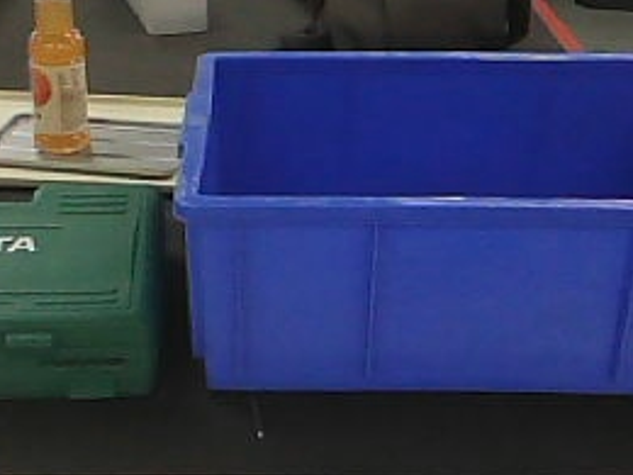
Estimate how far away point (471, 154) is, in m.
1.188
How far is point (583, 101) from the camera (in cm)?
115.8
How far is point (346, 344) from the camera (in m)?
0.920
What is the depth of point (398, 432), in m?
0.926
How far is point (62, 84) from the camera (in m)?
1.330
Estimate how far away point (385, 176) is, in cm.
120.1
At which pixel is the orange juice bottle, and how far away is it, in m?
(59, 52), 1.326 m
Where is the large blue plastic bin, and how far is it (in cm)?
(354, 222), 86.3 cm
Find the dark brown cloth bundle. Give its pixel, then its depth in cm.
(385, 3), 157.2 cm
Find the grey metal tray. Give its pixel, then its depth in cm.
(118, 149), 137.5 cm
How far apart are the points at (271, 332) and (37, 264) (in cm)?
20.9
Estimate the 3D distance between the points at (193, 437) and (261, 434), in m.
0.053
